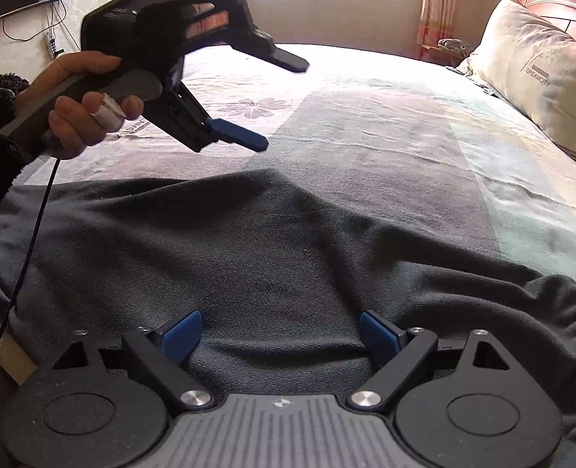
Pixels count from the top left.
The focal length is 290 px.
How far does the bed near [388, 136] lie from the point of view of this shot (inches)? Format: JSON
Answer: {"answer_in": 13.1}
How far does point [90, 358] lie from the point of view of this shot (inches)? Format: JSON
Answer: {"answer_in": 2.4}
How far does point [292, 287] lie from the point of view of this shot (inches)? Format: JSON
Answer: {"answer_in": 6.4}
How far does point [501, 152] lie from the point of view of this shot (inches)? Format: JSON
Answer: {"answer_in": 13.3}
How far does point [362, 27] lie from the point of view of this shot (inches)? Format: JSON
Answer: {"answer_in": 73.6}
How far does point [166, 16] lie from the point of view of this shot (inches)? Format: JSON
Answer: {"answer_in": 5.4}
